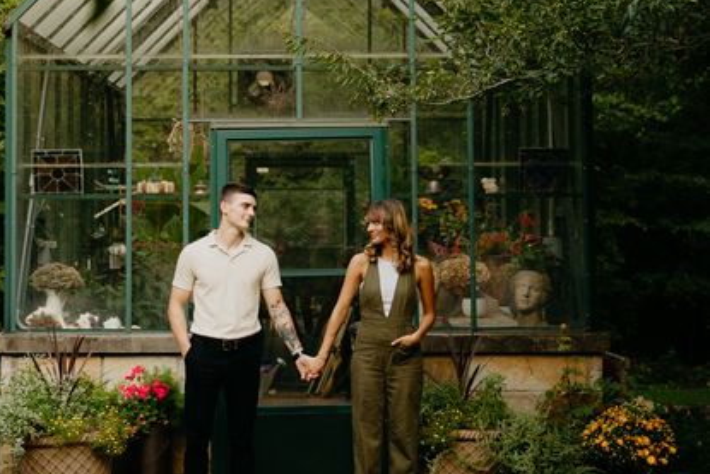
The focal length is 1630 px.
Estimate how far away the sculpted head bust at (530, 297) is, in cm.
994.5
